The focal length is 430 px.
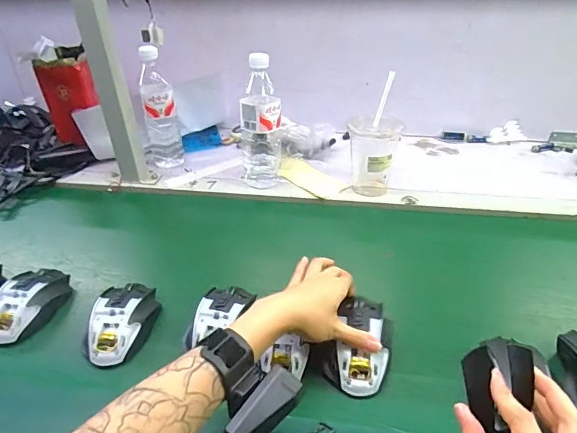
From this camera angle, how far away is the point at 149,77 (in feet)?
2.559

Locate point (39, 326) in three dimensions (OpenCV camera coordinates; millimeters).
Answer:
(-310, 137, 540)

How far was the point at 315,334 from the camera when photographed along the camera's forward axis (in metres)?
0.423

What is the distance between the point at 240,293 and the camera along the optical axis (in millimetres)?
540

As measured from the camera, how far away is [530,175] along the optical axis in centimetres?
80.3

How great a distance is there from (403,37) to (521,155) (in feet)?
1.101

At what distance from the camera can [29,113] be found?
97.3cm

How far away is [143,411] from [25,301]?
0.317 metres

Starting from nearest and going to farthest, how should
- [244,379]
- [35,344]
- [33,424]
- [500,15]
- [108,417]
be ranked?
[108,417]
[244,379]
[33,424]
[35,344]
[500,15]

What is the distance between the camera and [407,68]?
886 mm

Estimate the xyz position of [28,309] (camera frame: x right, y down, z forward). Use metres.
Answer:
(-0.318, 0.114, 0.531)

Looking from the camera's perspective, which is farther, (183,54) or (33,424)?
(183,54)

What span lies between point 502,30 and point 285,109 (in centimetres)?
45.3

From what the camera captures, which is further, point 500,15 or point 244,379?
point 500,15

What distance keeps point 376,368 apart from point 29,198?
68.0cm

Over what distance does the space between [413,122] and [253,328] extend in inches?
27.17

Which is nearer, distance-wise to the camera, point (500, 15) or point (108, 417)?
point (108, 417)

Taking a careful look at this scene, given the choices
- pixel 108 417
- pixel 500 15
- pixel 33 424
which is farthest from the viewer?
pixel 500 15

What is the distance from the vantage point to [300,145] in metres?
0.859

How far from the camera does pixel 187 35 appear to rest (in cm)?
85.2

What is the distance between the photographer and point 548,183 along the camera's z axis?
774mm

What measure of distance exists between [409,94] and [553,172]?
31.5cm

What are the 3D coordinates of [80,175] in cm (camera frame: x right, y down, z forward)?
(-40.0, -7.8, 83.7)
